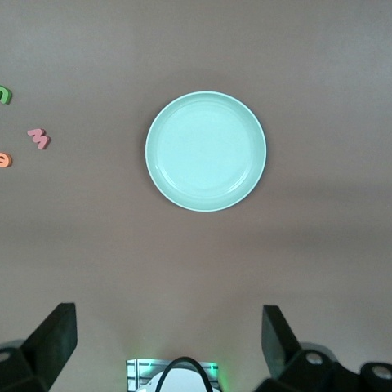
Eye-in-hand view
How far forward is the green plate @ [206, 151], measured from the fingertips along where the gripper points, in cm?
38.7 centimeters
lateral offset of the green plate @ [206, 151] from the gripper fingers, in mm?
38 millimeters right
